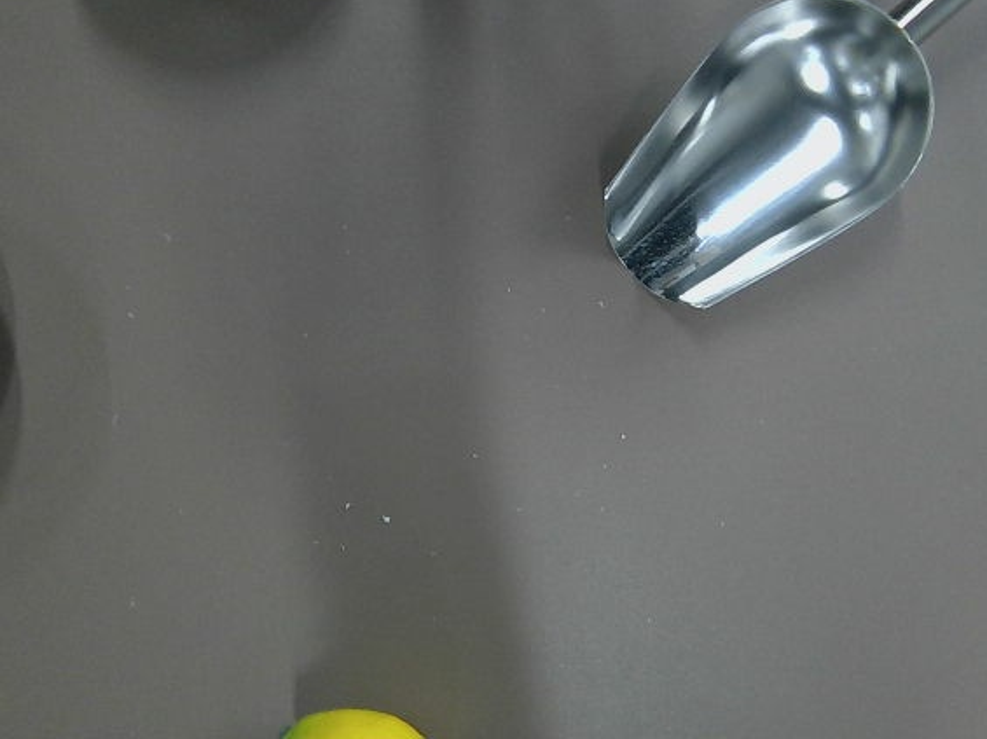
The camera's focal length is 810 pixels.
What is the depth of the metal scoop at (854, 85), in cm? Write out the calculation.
Real size ≈ 8.9 cm
Edge pixels: (767, 6), (923, 149)
Apparent size = √((923 - 767)² + (149 - 6)²) = 212 px
Depth = focal length · real size / apparent size = 810 · 8.9 / 212 = 34.0 cm
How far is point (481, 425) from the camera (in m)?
0.38
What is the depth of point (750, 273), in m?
0.35
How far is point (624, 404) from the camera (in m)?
0.38
